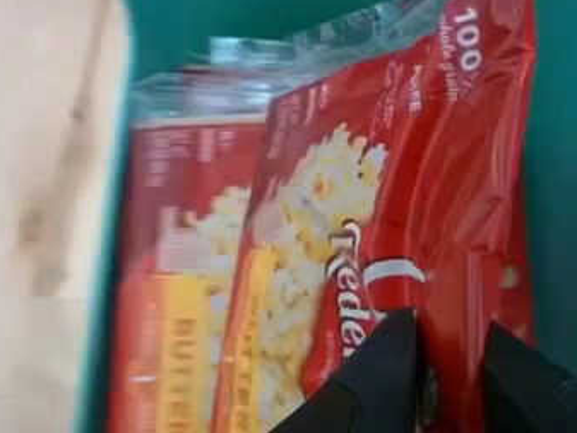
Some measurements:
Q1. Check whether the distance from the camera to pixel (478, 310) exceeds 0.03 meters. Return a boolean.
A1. True

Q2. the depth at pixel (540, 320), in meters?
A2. Around 0.216 meters.

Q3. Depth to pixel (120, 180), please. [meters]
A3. Around 0.199 meters.

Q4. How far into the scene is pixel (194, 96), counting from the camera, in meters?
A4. Around 0.200 meters.

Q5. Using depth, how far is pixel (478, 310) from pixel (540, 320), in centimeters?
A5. Around 15.7 centimeters.

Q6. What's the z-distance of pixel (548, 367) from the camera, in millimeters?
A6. Around 71 millimeters.

